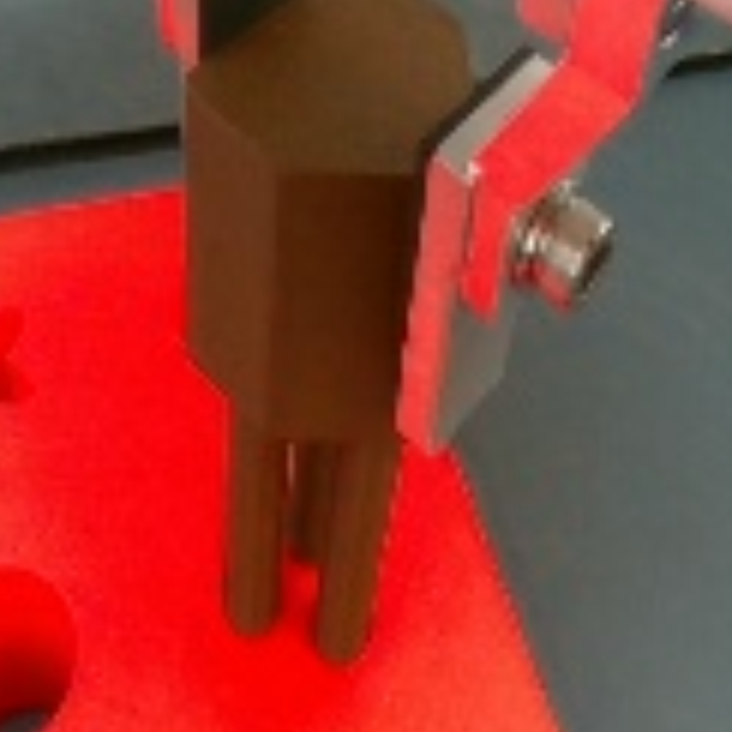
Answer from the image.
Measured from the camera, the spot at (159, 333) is 0.241 meters away.
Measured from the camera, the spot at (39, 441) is 0.218 meters away.
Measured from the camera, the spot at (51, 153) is 0.349 meters away.
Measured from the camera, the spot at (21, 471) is 0.213 meters away.
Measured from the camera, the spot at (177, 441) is 0.223 meters away.
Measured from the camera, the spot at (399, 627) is 0.204 meters away.
